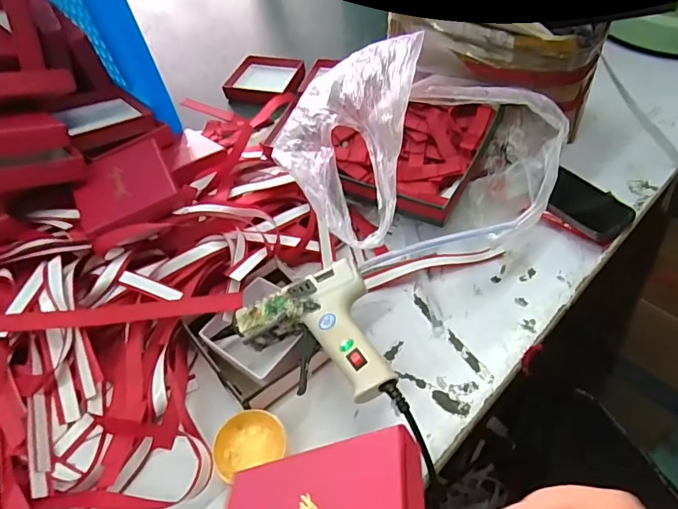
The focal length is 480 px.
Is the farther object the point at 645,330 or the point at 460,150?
the point at 645,330

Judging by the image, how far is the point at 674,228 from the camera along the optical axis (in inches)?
26.18

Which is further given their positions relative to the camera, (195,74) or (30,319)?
(195,74)

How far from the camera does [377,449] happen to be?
208 millimetres

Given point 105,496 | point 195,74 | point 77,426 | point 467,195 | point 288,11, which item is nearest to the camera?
point 105,496

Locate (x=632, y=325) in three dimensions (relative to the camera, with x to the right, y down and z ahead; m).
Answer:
(0.526, 0.128, 0.809)

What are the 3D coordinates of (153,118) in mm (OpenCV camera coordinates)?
(-211, -157, 579)

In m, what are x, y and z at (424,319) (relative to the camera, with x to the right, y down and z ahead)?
(0.081, 0.061, 0.441)

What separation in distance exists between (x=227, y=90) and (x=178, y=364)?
0.432m

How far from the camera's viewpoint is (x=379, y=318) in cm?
44.6

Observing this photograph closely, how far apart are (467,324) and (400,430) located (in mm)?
242

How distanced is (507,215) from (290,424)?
28.2 cm

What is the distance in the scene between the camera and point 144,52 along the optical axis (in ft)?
1.788

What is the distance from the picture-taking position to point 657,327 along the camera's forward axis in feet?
2.522

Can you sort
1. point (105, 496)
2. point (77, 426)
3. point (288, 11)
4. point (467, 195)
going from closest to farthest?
point (105, 496)
point (77, 426)
point (467, 195)
point (288, 11)

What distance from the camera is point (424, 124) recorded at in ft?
1.725

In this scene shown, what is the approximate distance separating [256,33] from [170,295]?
62.1cm

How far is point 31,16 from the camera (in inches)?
20.39

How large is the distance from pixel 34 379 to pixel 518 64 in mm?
547

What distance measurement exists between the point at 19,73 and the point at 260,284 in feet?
1.073

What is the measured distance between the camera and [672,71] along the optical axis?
0.671 metres

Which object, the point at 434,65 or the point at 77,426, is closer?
the point at 77,426

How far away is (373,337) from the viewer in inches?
17.09
